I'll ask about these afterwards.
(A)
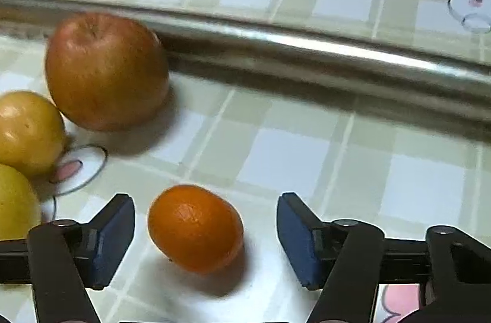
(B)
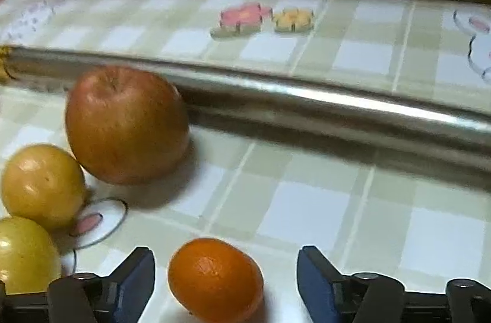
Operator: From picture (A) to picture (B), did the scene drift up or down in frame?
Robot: Down
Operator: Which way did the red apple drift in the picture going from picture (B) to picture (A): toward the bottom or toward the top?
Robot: Toward the top
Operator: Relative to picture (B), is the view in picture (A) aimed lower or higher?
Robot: Lower
